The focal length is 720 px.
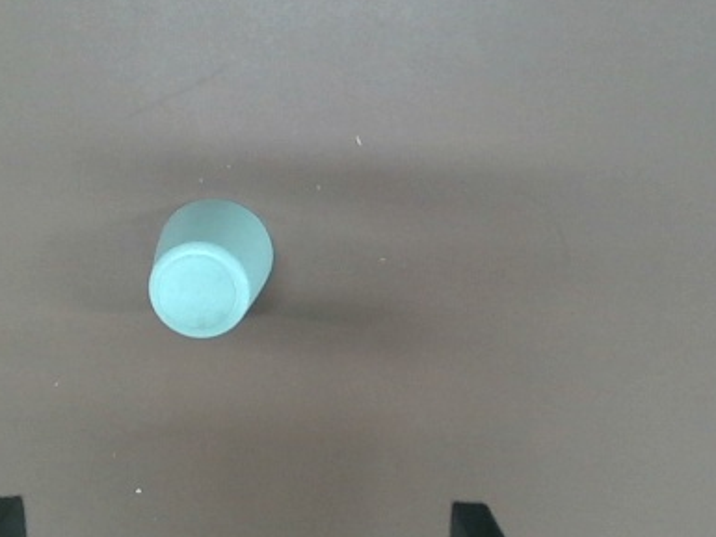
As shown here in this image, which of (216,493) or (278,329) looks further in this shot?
(216,493)

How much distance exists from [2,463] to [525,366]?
383mm

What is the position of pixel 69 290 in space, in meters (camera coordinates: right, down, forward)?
(-0.196, 0.015, 0.474)

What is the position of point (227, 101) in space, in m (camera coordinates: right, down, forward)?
(-0.082, -0.106, 0.447)

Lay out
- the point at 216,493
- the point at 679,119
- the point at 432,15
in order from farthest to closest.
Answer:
the point at 216,493, the point at 679,119, the point at 432,15

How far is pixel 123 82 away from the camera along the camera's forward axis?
0.439m

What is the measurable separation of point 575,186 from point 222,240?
23.3cm

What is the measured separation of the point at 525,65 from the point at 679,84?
0.323 ft

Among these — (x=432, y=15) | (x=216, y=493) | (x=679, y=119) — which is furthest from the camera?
(x=216, y=493)

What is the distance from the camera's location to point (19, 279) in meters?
0.470

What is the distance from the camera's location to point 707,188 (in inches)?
19.17

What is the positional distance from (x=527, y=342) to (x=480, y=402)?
5.4 cm

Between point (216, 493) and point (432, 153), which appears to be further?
point (216, 493)

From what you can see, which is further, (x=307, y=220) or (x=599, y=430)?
(x=599, y=430)

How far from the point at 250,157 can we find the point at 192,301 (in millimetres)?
112

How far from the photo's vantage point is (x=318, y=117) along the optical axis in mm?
455

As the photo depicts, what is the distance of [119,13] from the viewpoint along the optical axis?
1.402 ft

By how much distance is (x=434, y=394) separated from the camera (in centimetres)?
51.5

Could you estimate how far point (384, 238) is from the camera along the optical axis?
1.577ft

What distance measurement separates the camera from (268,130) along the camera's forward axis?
45.5cm

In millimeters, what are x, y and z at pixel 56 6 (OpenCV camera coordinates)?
(-185, -161, 423)

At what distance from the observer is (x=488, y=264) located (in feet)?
1.611

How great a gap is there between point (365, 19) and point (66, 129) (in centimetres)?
20.1
